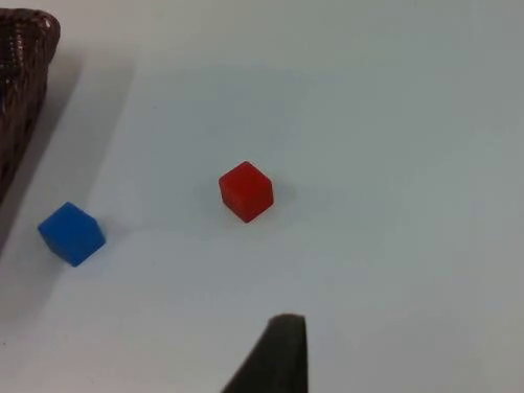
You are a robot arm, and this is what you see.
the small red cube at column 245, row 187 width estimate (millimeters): 39
